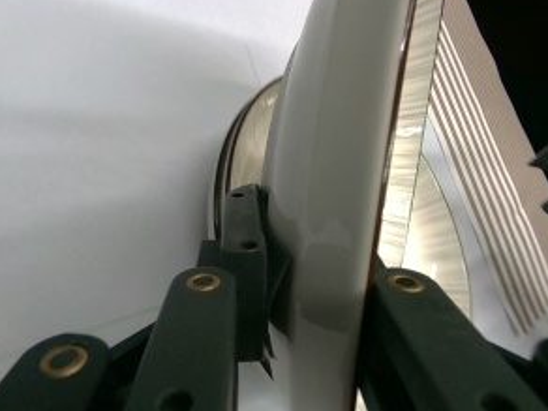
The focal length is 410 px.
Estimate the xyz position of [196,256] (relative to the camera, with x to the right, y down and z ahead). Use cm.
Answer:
(-3.5, 2.3, 18.1)

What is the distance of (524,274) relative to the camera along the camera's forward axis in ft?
1.40

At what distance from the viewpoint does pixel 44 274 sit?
0.447 feet

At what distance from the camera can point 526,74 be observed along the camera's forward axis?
0.73m

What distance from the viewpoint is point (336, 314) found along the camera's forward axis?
73mm

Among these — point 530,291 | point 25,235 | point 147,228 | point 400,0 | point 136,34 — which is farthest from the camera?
point 530,291

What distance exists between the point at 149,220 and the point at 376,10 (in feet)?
0.43

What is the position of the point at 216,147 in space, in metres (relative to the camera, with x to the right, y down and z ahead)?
(-0.030, -0.030, 0.210)

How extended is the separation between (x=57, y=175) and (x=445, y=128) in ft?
1.23

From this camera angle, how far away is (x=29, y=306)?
13.0 cm

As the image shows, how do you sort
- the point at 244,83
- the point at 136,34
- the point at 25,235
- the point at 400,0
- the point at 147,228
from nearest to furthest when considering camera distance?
the point at 400,0 < the point at 25,235 < the point at 147,228 < the point at 136,34 < the point at 244,83

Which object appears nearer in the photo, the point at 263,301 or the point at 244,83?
the point at 263,301

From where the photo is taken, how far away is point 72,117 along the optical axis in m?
0.16

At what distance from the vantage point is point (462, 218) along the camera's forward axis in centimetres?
37.7

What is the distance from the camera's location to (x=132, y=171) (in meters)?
0.17

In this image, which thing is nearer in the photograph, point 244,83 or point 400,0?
point 400,0

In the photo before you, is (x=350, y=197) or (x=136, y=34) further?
(x=136, y=34)

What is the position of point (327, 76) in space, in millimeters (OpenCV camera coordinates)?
(9, -22, 69)

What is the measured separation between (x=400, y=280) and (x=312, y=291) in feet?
0.06

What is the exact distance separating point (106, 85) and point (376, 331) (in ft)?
0.52

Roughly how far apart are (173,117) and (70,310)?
101mm

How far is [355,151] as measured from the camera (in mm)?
69

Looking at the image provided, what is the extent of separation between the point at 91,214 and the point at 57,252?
1.9 centimetres
